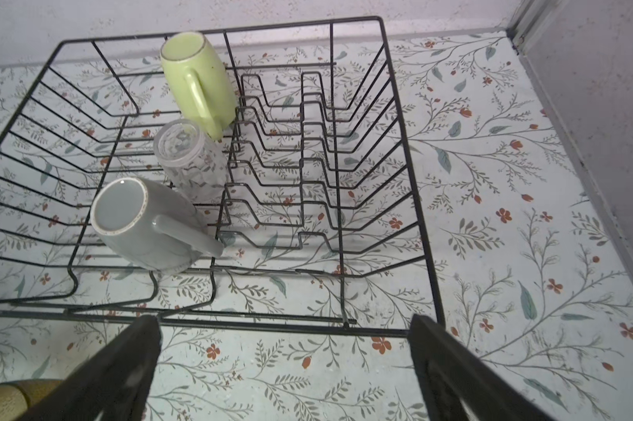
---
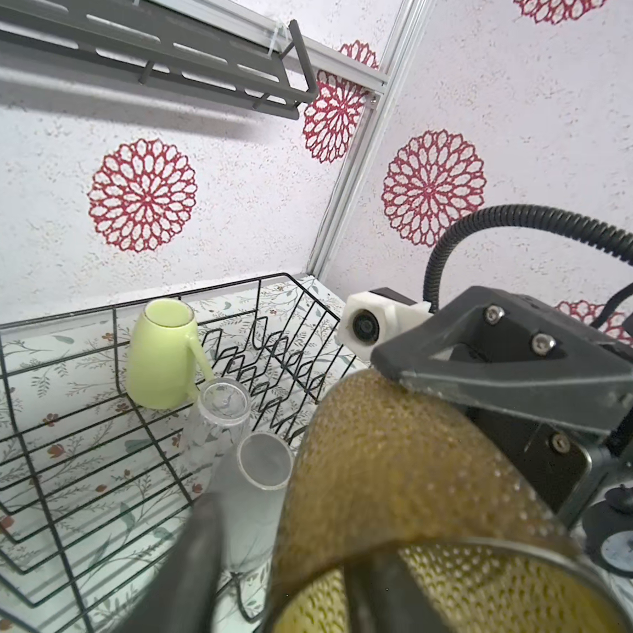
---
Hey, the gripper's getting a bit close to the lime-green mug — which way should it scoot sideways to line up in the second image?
left
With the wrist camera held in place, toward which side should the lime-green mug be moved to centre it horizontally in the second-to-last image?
right
